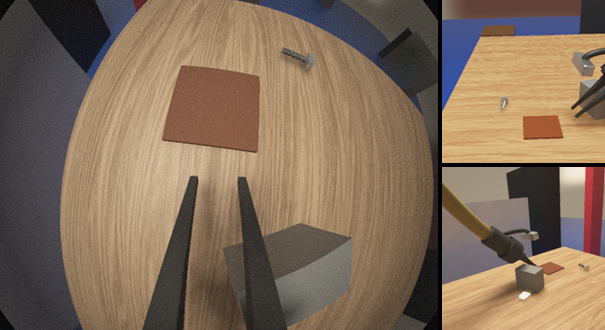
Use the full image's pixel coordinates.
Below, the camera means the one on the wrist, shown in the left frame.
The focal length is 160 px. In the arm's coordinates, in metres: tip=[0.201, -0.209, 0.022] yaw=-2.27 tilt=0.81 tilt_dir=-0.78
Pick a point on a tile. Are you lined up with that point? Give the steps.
Tile: pixel (214, 109)
Spot straight below the gripper: (215, 181)
Gap right in the picture ≈ -0.003 m
Gap up in the picture ≈ 0.064 m
Picture right, in the arm's axes = (cos(yaw), sin(yaw)) = (cos(-2.27), sin(-2.27)) = (-0.644, -0.765)
Picture up, in the arm's axes = (-sin(yaw), cos(yaw)) = (0.765, -0.644)
Move = gap right × picture right + gap up × picture up = -0.003 × (-0.644, -0.765) + 0.064 × (0.765, -0.644) = (0.051, -0.039) m
Target = tip + move = (0.201, -0.209) + (0.051, -0.039) = (0.252, -0.248) m
Length of the move = √(0.051² + (-0.039)²) = 0.064 m
Lined up (within 0.02 m)? 0.064 ≥ 0.02, so no
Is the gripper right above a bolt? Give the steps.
Bolt: pixel (304, 60)
Spot straight below the gripper: (215, 181)
Gap right in the picture ≈ 0.107 m
Gap up in the picture ≈ 0.149 m
Picture right, in the arm's axes = (cos(yaw), sin(yaw)) = (cos(-2.27), sin(-2.27)) = (-0.644, -0.765)
Picture up, in the arm's axes = (-sin(yaw), cos(yaw)) = (0.765, -0.644)
Move = gap right × picture right + gap up × picture up = 0.107 × (-0.644, -0.765) + 0.149 × (0.765, -0.644) = (0.045, -0.178) m
Target = tip + move = (0.201, -0.209) + (0.045, -0.178) = (0.246, -0.387) m
Length of the move = √(0.045² + (-0.178)²) = 0.184 m
Lined up (within 0.02 m)? 0.184 ≥ 0.02, so no
